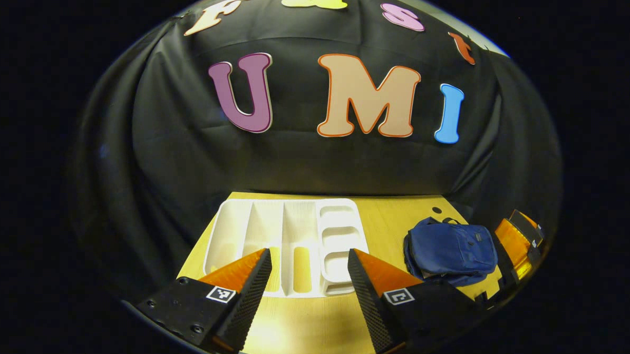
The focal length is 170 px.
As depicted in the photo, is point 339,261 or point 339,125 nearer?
point 339,261

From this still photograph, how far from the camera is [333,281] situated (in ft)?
0.845

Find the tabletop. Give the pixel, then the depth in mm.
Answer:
(386, 222), 596 mm

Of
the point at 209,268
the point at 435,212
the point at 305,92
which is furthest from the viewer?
the point at 435,212

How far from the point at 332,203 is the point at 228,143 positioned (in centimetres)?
44.1

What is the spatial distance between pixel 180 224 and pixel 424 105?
1.189m

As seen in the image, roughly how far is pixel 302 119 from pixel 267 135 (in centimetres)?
13.4

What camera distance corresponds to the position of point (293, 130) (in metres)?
0.520

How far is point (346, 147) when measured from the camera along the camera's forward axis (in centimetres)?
56.0

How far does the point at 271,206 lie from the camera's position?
432 mm

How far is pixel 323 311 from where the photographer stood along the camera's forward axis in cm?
28.1

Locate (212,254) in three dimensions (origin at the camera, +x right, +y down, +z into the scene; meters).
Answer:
(-0.219, 0.184, 0.275)

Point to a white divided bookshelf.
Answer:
[286, 243]

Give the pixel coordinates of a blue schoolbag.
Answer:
[452, 249]

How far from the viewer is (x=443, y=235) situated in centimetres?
42.3

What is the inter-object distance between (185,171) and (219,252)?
18.05 inches

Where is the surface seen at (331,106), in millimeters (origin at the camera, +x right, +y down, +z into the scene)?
(50, -240, 461)

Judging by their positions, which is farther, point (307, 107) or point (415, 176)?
point (415, 176)

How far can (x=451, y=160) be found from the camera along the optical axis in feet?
1.926

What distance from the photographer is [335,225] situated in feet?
1.227
